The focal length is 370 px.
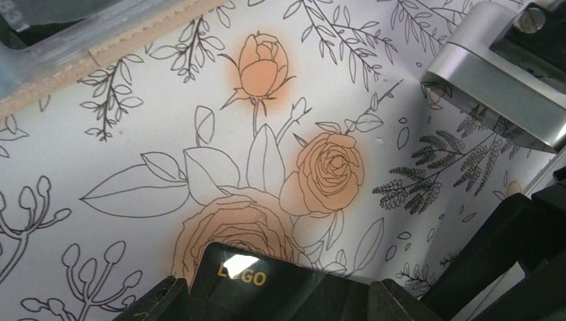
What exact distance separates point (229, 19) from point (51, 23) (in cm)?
4.5

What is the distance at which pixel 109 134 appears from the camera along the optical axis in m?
0.088

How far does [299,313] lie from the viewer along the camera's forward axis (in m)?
0.114

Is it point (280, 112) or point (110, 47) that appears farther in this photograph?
point (280, 112)

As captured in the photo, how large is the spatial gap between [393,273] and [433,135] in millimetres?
55

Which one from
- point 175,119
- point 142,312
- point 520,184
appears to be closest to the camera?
point 142,312

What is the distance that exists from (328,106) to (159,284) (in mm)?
73

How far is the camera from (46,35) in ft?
0.240

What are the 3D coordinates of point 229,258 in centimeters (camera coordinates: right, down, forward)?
(-1.5, 2.8, 10.3)

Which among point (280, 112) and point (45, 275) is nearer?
point (45, 275)

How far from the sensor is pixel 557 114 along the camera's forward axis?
9.3 centimetres

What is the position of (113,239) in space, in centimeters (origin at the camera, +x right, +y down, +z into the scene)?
(-4.2, 2.0, 8.9)

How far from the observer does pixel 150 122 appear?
0.304ft

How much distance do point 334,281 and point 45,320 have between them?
82 millimetres

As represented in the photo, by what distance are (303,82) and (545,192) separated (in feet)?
0.300

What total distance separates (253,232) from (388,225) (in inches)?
2.10

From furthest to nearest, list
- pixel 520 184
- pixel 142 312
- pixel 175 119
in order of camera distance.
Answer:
pixel 520 184
pixel 175 119
pixel 142 312

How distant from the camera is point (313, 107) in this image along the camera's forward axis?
0.116 metres

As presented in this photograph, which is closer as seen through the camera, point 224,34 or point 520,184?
point 224,34

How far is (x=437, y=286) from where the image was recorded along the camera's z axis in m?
0.134

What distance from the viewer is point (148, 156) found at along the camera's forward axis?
0.304 feet

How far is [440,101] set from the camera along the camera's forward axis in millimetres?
145

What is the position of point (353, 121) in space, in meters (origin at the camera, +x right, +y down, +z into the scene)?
(0.023, -0.013, 0.124)
